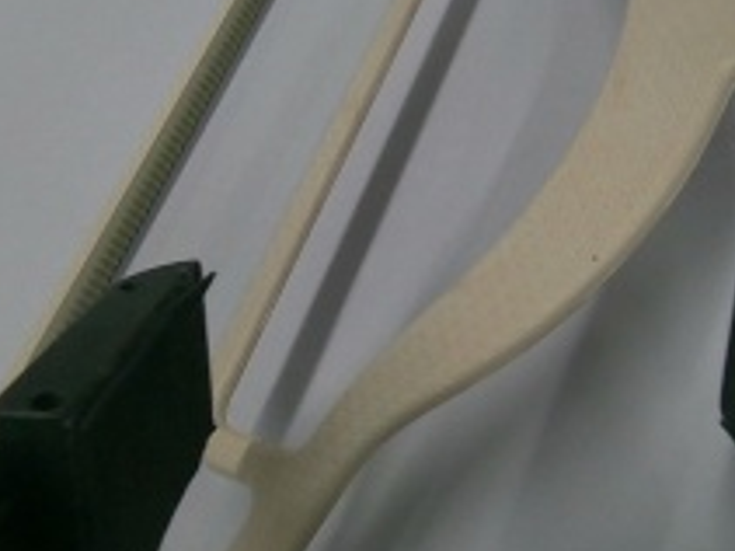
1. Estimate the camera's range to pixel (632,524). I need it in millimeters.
114 millimeters
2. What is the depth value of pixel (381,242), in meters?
0.15 meters
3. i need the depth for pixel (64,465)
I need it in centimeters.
7 centimeters
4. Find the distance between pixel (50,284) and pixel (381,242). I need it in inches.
3 inches
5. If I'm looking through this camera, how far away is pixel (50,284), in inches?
7 inches
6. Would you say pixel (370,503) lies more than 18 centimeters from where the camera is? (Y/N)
N
